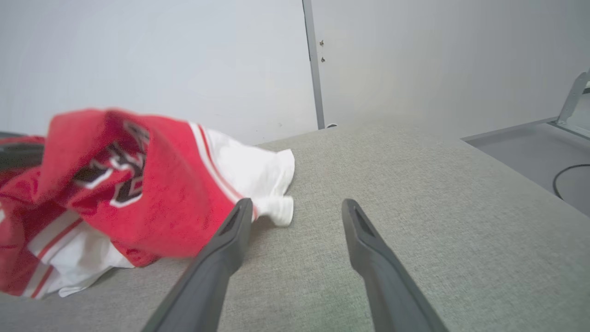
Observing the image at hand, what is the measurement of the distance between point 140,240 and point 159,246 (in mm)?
13

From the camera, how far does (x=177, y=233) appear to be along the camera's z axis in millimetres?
167

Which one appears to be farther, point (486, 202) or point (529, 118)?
point (529, 118)

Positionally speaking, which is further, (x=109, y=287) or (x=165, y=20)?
(x=165, y=20)

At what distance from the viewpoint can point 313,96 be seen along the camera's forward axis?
57.5 centimetres

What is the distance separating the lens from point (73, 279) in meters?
0.197

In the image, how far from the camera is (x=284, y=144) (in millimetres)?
391

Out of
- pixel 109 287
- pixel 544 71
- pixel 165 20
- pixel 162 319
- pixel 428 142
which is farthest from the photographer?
pixel 544 71

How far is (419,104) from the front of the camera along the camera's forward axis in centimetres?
68.3

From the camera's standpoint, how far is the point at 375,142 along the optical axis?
0.346m

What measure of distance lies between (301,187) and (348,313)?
0.474 ft

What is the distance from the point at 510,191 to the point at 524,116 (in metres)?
0.813

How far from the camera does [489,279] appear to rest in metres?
0.158

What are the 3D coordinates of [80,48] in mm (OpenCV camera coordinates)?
(-430, -237, 445)

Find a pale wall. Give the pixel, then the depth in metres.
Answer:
[138, 56], 0.473 metres

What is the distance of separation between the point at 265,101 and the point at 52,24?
1.442 ft

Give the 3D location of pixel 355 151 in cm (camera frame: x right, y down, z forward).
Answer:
(8.9, -2.0, 32.9)

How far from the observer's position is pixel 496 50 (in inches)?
24.88
